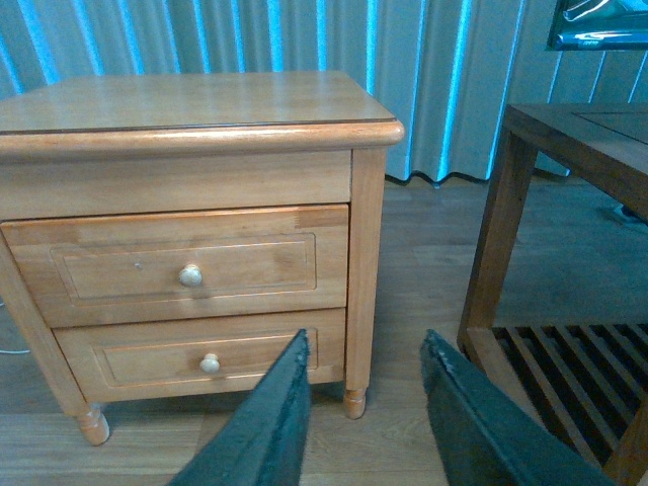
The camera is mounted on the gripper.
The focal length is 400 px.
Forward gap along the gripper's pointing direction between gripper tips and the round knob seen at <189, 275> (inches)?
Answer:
The along-axis distance from the fingertips to the round knob seen at <189, 275> works out to 11.9 in.
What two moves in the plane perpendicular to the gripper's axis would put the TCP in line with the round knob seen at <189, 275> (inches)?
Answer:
The sideways and vertical offset from the gripper's axis to the round knob seen at <189, 275> is 6.4 in to the left and 7.3 in down.
